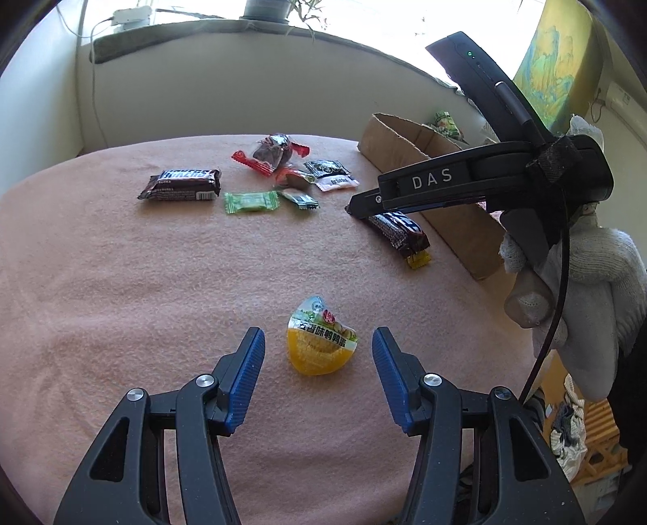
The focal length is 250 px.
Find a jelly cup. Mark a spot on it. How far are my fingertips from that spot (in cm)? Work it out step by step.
Where the fingertips would meet: at (318, 333), depth ≈ 13.1 cm
Jelly cup: at (322, 347), depth ≈ 13.0 cm
Forward = object depth - fingertip depth = 13.0 - 13.1 = -0.1 cm
Right of the fingertips ≈ 0.2 cm
Down from the fingertips ≈ 0.8 cm
Straight-line distance = √(forward² + right² + down²) = √((-0.1)² + 0.2² + 0.8²) = 0.8 cm
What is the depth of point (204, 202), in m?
0.196
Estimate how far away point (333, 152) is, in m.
0.308
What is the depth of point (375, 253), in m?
0.209
